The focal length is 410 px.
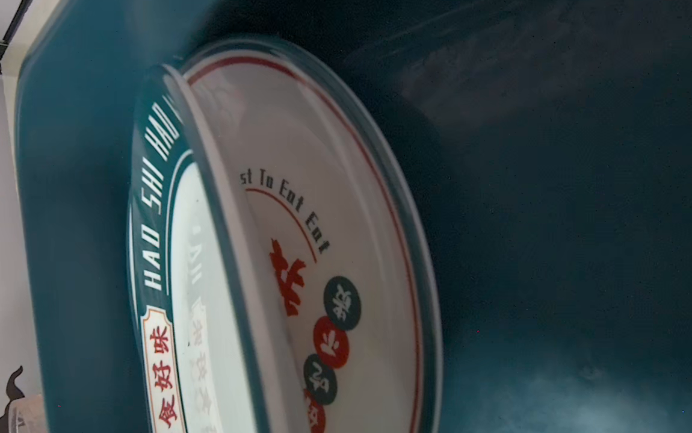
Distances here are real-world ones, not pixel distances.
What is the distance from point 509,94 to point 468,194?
0.03 metres

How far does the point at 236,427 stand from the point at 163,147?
0.355 ft

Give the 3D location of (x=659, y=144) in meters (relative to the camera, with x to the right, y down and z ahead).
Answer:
(0.070, -0.015, 0.098)

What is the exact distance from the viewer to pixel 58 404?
205 millimetres

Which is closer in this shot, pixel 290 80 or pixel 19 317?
pixel 290 80

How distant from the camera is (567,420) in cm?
11.3

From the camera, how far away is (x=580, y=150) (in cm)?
10.8

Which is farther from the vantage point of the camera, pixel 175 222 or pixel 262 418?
pixel 175 222

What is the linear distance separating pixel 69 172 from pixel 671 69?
0.831 ft

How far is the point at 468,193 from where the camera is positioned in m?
0.13

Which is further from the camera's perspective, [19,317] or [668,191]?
[19,317]

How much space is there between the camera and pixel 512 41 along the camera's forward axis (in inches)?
4.55

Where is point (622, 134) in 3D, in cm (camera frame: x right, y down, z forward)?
(6.4, -1.8, 10.3)

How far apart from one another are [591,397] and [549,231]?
4.2cm

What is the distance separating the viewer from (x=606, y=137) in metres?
0.10

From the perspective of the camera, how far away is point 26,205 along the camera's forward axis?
20.2 centimetres

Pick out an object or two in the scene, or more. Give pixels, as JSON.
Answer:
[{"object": "red-charactered plate", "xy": [348, 296]}]

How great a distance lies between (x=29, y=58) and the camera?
0.570 ft
